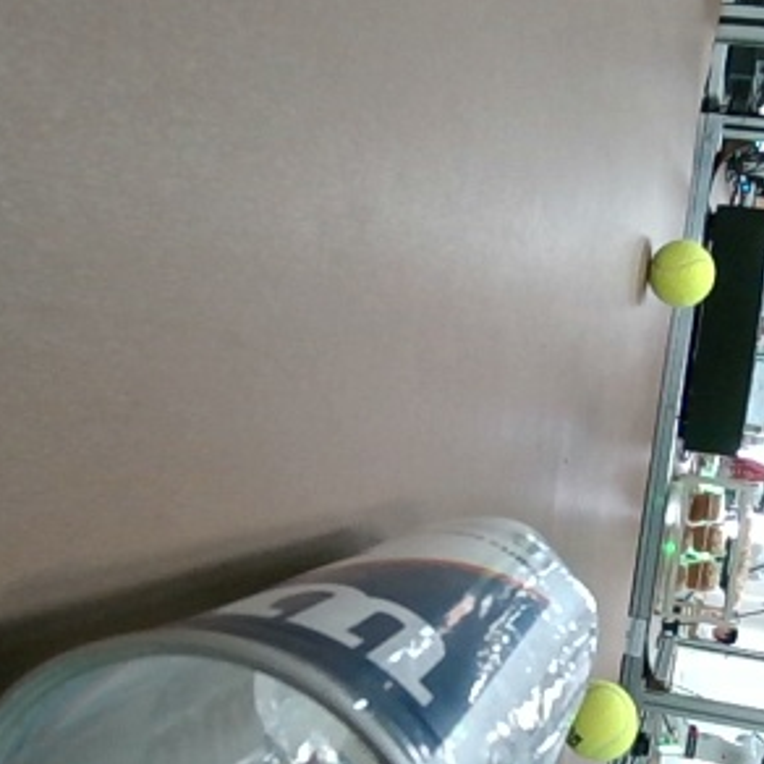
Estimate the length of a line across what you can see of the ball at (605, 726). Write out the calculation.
Physical size ≈ 6.4 cm
Endpoints: (592, 760), (621, 690)
Size in the image = √((621 - 592)² + (760 - 690)²) = 76 px
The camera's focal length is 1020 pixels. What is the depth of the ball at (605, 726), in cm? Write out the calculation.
Depth = focal length · physical size / size in the image = 1020 · 6.4 / 76 = 85.9 cm
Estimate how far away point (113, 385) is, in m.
0.170
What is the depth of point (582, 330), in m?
0.659
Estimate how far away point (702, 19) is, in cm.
117.1
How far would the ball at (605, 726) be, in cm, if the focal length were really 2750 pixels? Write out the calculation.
Depth = focal length · physical size / size in the image = 2750 · 6.4 / 76 = 231.6 cm
